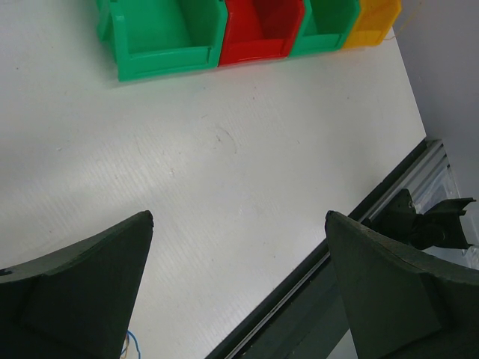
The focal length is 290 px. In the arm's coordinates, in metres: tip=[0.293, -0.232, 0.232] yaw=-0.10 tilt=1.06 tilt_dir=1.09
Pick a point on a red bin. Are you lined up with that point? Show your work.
Red bin: pixel (262, 26)
Where the gripper would land if it went straight down: (135, 208)
Gap right in the picture ≈ 0.166 m
Gap up in the picture ≈ 0.259 m
Picture right, in the arm's axes = (cos(yaw), sin(yaw)) = (cos(-0.10), sin(-0.10)) = (0.995, -0.100)
Picture up, in the arm's axes = (-sin(yaw), cos(yaw)) = (0.100, 0.995)
Move = gap right × picture right + gap up × picture up = 0.166 × (0.995, -0.100) + 0.259 × (0.100, 0.995) = (0.191, 0.241) m
New position = tip + move = (0.293, -0.232) + (0.191, 0.241) = (0.484, 0.009) m
Length of the move = √(0.191² + 0.241²) = 0.308 m
Lined up (within 0.02 m)? 0.308 ≥ 0.02, so no
